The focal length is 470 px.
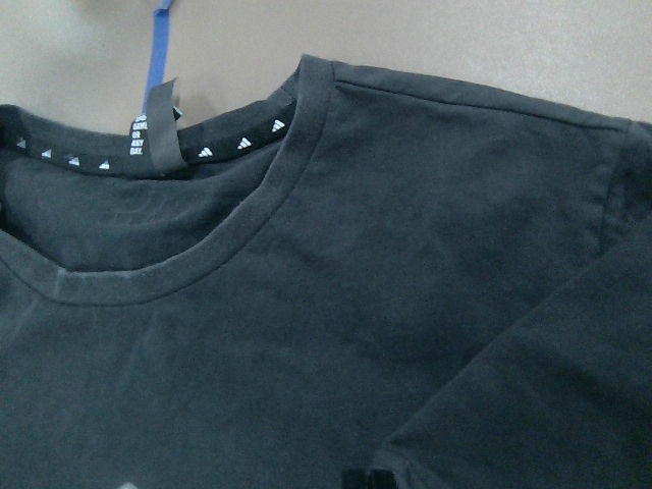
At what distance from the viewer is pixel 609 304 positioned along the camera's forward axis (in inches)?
6.41

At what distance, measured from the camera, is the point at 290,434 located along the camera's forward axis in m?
0.185

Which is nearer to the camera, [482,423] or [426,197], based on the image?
[482,423]

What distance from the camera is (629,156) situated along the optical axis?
0.606ft

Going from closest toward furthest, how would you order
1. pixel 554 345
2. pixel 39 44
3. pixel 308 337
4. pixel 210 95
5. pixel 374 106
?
1. pixel 554 345
2. pixel 308 337
3. pixel 374 106
4. pixel 210 95
5. pixel 39 44

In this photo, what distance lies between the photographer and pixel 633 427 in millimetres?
153

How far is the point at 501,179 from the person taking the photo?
0.196m

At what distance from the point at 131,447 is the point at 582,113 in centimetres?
23.5

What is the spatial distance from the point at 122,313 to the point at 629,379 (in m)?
0.202

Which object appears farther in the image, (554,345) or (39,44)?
(39,44)

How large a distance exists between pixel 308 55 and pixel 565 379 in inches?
7.09

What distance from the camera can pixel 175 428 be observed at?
0.641ft

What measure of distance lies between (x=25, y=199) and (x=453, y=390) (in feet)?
0.757

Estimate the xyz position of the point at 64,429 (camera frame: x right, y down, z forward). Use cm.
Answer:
(-11.5, 8.2, 20.6)

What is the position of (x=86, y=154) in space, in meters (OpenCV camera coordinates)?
(-0.129, -0.048, 0.252)

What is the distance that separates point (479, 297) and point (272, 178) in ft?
0.344

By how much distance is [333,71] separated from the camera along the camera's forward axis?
225mm

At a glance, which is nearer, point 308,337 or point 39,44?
point 308,337

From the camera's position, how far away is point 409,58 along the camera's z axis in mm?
232

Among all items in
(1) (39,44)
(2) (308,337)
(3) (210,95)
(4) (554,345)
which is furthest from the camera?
(1) (39,44)

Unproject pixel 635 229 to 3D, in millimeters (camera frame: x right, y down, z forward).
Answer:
(112, -5, 172)

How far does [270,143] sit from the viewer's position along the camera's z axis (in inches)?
9.17

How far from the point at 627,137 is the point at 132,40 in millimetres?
262
